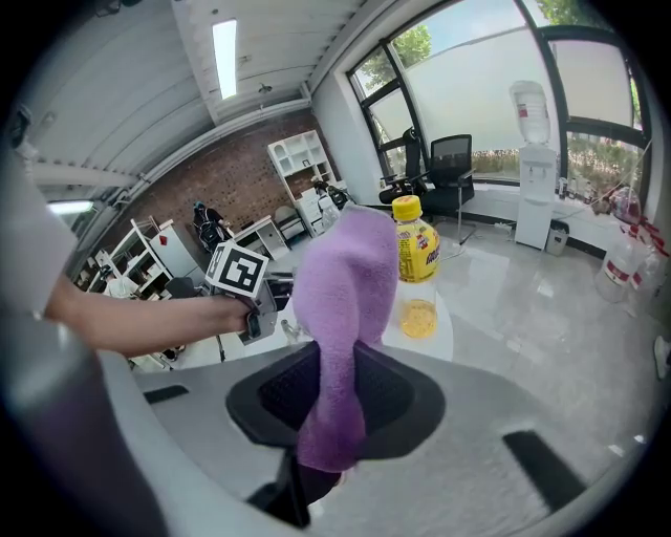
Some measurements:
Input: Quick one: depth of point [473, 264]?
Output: Around 1110mm
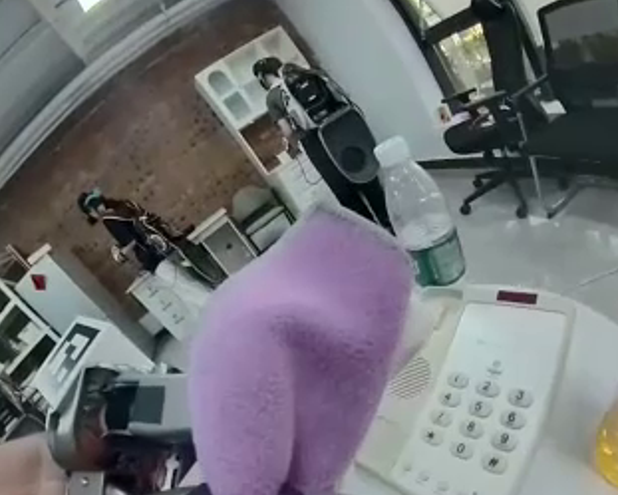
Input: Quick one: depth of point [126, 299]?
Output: Around 2983mm
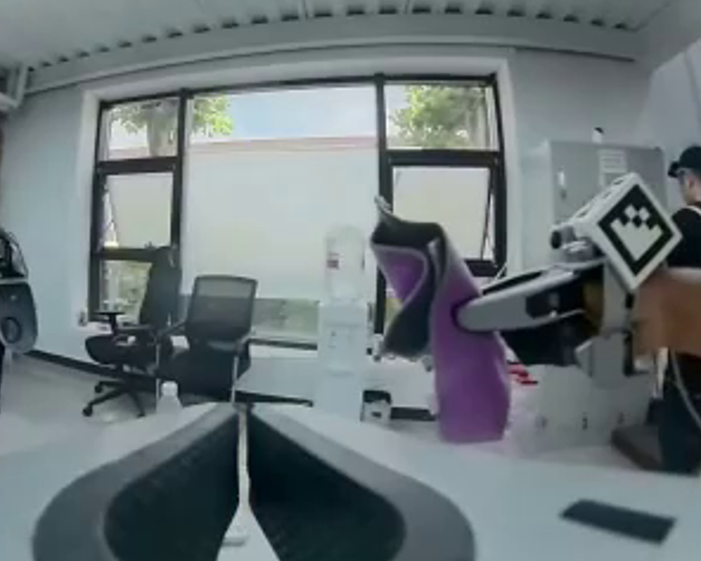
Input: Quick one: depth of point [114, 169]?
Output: Around 2673mm
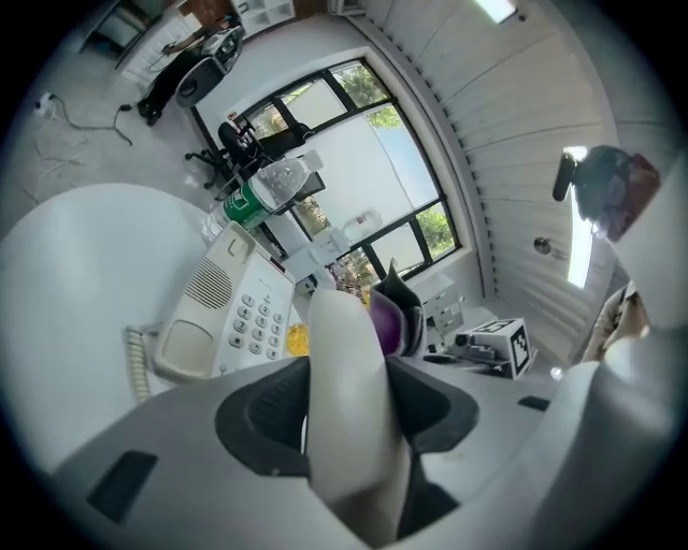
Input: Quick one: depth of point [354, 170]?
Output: Around 2017mm
